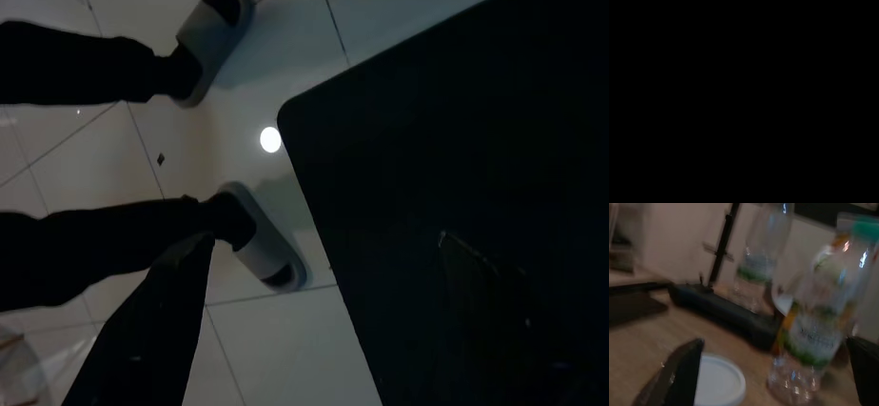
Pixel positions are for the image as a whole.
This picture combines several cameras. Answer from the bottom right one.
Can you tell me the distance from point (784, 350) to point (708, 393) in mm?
117

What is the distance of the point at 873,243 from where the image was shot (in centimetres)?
24.0

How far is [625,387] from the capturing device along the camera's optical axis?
23.8 centimetres

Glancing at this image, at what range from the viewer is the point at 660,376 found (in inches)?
3.01

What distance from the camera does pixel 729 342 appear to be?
38.0cm

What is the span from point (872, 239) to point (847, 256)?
0.029m

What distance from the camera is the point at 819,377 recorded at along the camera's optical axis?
287 mm

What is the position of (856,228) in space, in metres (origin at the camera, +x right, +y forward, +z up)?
(0.113, 0.239, 0.075)

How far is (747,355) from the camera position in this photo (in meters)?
0.362

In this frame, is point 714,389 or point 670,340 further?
point 670,340

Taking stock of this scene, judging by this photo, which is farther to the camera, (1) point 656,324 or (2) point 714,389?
(1) point 656,324

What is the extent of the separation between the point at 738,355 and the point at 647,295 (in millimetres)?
188

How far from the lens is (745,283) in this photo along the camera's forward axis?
1.612 ft

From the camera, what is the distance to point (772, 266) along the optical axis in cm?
48.8

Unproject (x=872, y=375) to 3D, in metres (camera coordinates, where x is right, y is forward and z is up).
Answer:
(0.045, 0.083, -0.025)

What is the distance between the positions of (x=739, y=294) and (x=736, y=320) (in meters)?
0.116
